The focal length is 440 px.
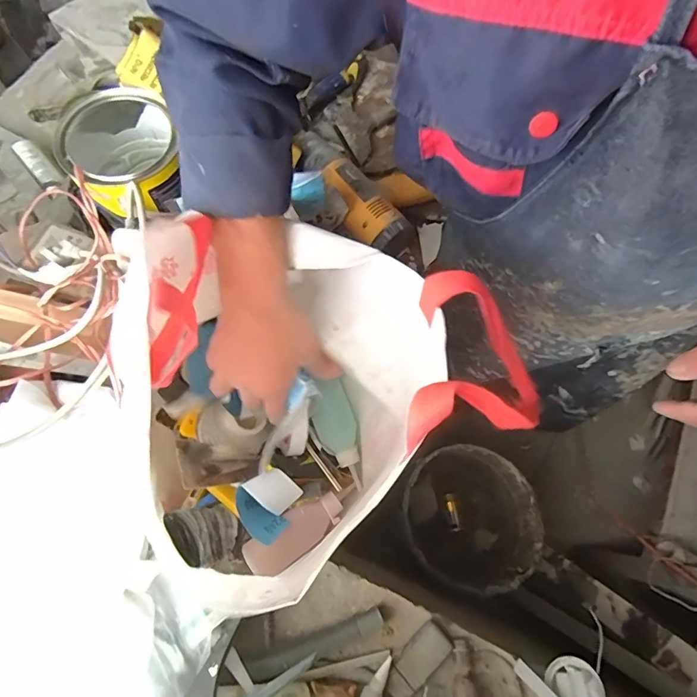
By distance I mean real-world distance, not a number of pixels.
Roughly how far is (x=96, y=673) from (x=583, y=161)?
0.588 meters

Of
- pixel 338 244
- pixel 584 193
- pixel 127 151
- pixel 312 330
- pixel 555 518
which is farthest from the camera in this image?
pixel 555 518

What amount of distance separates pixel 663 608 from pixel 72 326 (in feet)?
3.618

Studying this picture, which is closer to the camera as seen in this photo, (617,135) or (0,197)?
(617,135)

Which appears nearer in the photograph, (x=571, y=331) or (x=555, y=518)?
(x=571, y=331)

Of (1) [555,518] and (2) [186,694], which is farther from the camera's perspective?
(1) [555,518]

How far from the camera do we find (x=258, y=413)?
508 mm

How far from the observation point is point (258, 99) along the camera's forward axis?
12.21 inches

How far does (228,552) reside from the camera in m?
0.455

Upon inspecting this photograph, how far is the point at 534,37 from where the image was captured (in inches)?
8.15

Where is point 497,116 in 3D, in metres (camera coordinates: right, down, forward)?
(0.080, -0.124, 0.233)

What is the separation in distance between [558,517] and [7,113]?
1.535 meters

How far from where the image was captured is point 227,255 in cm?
35.4

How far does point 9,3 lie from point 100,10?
4.408ft

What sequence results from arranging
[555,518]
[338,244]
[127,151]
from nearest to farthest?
[338,244], [127,151], [555,518]

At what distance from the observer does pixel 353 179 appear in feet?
2.031

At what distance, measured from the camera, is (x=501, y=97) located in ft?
0.744

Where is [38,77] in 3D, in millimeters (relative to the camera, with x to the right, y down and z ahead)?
(-534, -468, 751)

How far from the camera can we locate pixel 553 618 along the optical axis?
914 mm

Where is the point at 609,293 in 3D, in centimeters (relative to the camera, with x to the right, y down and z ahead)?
(20.5, -4.3, 34.2)

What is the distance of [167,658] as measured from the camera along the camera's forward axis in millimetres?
446

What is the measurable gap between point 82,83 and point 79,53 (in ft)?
0.381

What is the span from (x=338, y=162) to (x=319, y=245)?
324 mm
